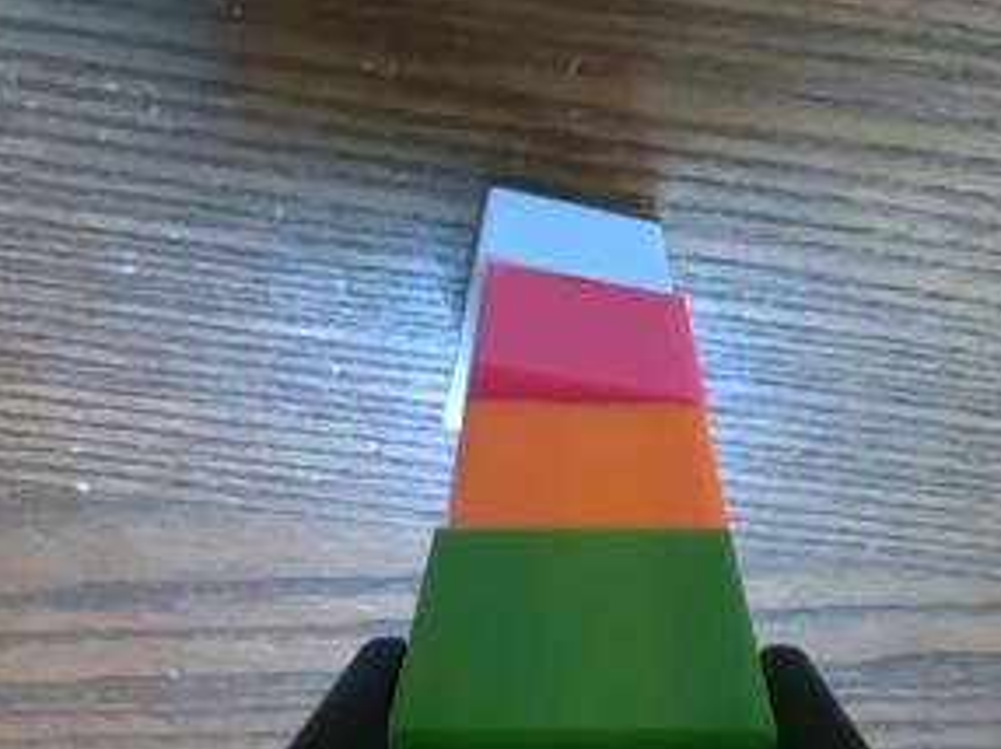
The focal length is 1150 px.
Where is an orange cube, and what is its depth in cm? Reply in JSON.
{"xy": [568, 467], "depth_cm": 11.4}
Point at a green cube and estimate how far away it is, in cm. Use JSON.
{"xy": [586, 726], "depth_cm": 8.4}
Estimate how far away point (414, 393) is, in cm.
18.2
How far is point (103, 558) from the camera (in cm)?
19.4
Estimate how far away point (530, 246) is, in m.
0.155
